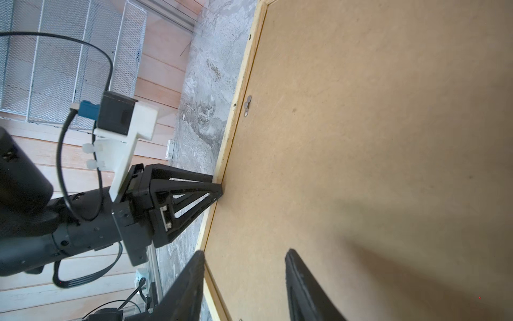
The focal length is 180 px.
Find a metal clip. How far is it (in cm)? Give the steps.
Location: (248, 100)
Opposite edges: (244, 116), (248, 96)
Size in the image = √((248 - 244)² + (116 - 96)²) = 20 px
Physical size ≈ 2.3 cm
Depth = focal length × physical size / size in the image = 180 × 2.3 / 20 = 20.7 cm
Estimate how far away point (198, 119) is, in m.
0.40
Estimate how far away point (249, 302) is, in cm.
16.3
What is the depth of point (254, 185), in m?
0.18
